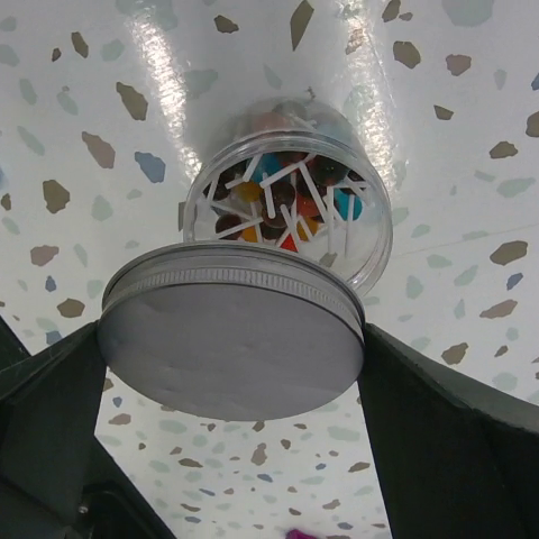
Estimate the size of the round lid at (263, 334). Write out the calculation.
Physical span ≈ 7.5 cm
Endpoints: (102, 317), (363, 346)
Apparent span = sqrt((363 - 102)^2 + (346 - 317)^2) = 263 px
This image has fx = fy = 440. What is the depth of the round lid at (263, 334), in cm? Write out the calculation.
Depth = focal length * physical span / apparent span = 440 * 7.5 / 263 = 12.5 cm
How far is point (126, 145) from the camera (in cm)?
21.7
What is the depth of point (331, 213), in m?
0.205
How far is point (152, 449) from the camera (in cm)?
36.3
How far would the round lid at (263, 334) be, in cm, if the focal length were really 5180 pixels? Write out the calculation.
Depth = focal length * physical span / apparent span = 5180 * 7.5 / 263 = 147.7 cm
